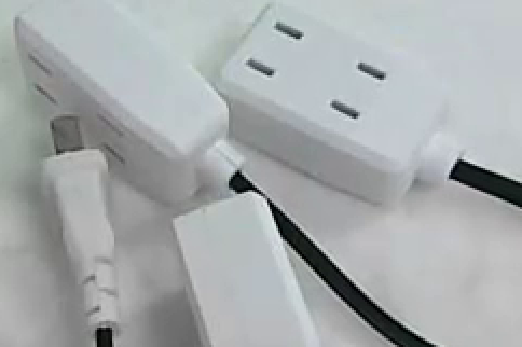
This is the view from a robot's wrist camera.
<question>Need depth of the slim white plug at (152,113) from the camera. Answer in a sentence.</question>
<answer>In camera coordinates, the slim white plug at (152,113) has a depth of 18.5 cm.</answer>
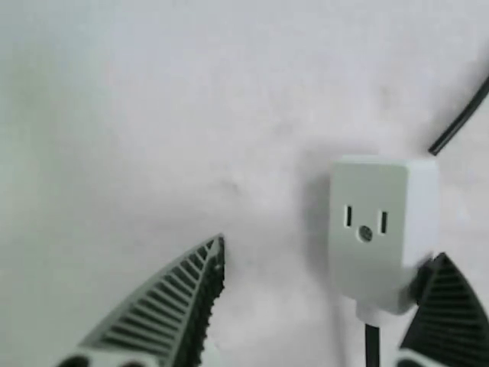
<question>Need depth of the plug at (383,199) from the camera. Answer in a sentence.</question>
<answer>In camera coordinates, the plug at (383,199) has a depth of 10.7 cm.</answer>
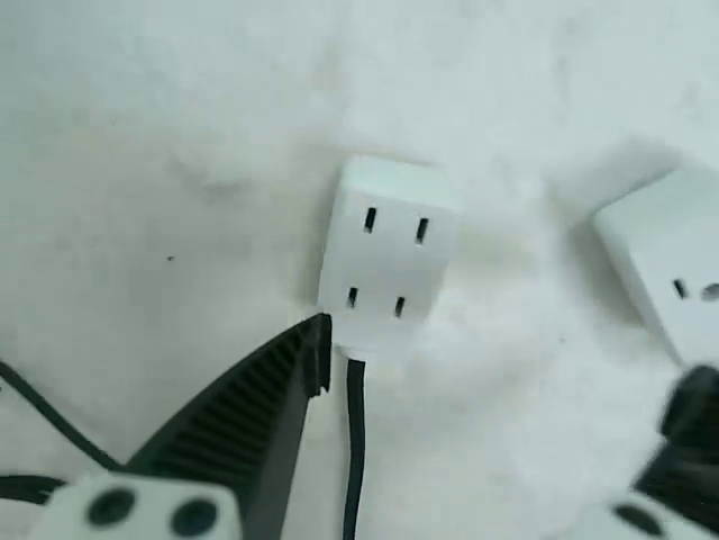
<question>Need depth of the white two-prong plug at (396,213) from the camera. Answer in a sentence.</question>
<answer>In camera coordinates, the white two-prong plug at (396,213) has a depth of 13.3 cm.</answer>
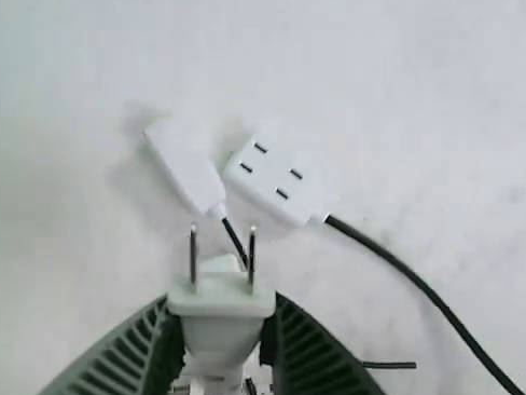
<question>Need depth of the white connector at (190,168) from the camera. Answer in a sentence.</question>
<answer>In camera coordinates, the white connector at (190,168) has a depth of 23.7 cm.</answer>
